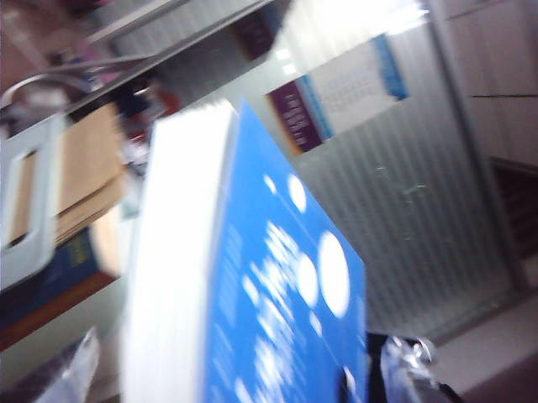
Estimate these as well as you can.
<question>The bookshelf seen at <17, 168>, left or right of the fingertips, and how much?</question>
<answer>25.8 cm to the left</answer>
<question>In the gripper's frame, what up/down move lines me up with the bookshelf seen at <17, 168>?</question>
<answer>8.0 cm down</answer>
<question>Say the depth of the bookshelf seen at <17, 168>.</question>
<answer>39.2 cm</answer>
